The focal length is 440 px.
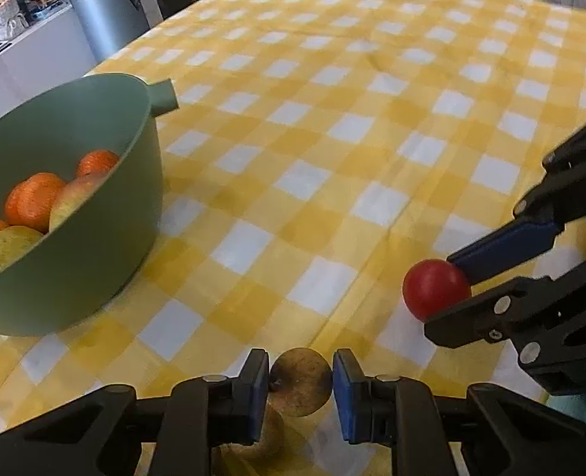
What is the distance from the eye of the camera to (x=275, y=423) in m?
0.182

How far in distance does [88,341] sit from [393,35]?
38.9cm

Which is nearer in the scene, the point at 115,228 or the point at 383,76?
the point at 115,228

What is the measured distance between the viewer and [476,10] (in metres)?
0.440

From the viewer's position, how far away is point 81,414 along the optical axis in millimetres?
82

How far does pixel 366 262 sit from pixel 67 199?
0.167 metres

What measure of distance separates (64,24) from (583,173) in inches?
71.78

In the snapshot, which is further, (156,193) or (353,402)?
(156,193)

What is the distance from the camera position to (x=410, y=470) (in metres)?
0.064

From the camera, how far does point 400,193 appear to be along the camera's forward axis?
263 millimetres

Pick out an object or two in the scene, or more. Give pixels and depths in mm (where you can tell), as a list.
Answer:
- yellow-green fruit [7, 251]
- small brown round fruit [302, 381]: 150 mm
- yellow checked tablecloth [364, 126]: 314 mm

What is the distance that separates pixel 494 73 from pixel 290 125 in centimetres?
18.6

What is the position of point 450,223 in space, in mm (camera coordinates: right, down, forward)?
(89, -9, 241)

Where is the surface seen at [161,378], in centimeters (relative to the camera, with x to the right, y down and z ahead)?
(-6.6, 7.0, 20.9)

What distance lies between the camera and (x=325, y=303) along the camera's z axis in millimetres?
221

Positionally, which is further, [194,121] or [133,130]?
[194,121]

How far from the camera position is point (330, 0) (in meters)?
0.515

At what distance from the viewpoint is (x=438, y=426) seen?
78 millimetres
